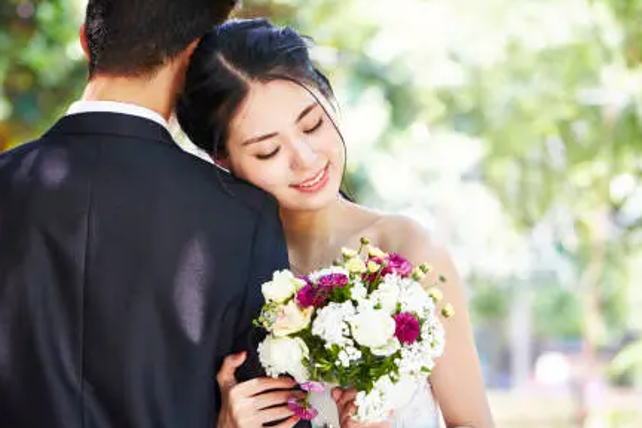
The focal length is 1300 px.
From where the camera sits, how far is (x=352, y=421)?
9.30 feet

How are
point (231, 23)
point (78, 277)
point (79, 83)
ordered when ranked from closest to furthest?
point (78, 277)
point (231, 23)
point (79, 83)

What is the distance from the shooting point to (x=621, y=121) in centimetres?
1031

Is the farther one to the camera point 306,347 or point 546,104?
point 546,104

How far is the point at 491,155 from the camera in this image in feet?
47.7

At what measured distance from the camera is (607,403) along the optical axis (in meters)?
12.2

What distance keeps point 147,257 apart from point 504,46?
36.8 ft

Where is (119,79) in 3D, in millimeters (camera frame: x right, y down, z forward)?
(-422, -282, 2712)

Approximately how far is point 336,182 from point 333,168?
0.12 feet

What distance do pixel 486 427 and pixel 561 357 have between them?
2618cm

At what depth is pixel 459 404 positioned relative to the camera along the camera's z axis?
11.3 ft

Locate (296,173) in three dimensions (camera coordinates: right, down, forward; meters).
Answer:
(-0.06, -0.10, 3.18)

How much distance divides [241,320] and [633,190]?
6645mm

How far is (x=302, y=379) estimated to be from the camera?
2667 mm

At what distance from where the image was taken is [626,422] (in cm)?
1164

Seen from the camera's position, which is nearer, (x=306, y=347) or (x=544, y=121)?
(x=306, y=347)

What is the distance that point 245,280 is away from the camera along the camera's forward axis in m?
2.68

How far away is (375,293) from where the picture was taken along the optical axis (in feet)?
8.99

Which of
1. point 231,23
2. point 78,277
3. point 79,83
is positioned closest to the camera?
point 78,277

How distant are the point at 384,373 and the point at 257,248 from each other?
1.21ft

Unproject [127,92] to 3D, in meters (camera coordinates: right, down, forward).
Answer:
(-0.40, -0.25, 2.69)

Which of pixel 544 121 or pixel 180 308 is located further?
pixel 544 121

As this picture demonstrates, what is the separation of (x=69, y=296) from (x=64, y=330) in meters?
0.07
